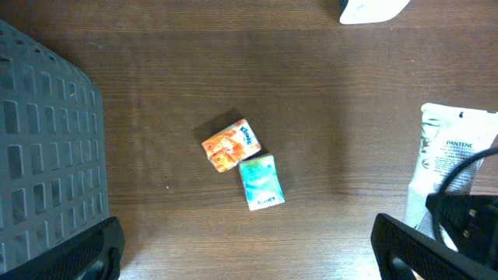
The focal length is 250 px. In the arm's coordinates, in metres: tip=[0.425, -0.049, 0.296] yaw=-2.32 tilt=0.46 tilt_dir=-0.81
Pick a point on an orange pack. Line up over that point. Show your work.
Orange pack: at (232, 145)
Where the gripper would land: (242, 163)
Offset right in the picture ≈ -0.016 m
Offset up in the picture ≈ 0.027 m
Picture right, in the arm's axes = (cos(yaw), sin(yaw)) = (cos(-2.32), sin(-2.32)) = (-0.681, -0.732)
Picture up, in the arm's axes = (-sin(yaw), cos(yaw)) = (0.732, -0.681)
Move = offset right * picture right + offset up * picture up = -0.016 * (-0.681, -0.732) + 0.027 * (0.732, -0.681) = (0.031, -0.007) m
New position = tip + move = (0.425, -0.049) + (0.031, -0.007) = (0.456, -0.056) m
Length of the move = sqrt(0.031^2 + (-0.007)^2) = 0.032 m
Lined up before moving (within 0.02 m)? 0.032 >= 0.02, so no
